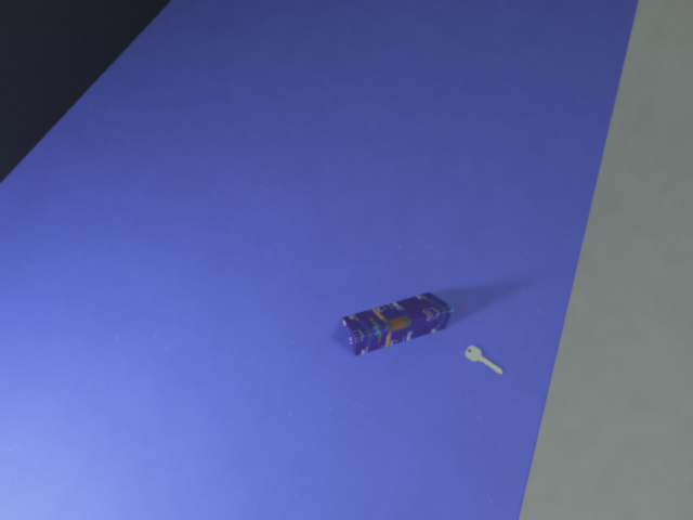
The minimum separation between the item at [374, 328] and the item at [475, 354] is 3.7 cm.
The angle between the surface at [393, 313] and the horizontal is 50°.
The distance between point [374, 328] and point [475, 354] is 13.9 cm.
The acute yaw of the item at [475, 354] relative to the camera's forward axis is 51°.
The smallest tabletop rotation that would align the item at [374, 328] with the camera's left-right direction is 17°.
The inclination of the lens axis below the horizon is 60°.
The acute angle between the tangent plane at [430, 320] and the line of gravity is 1°.
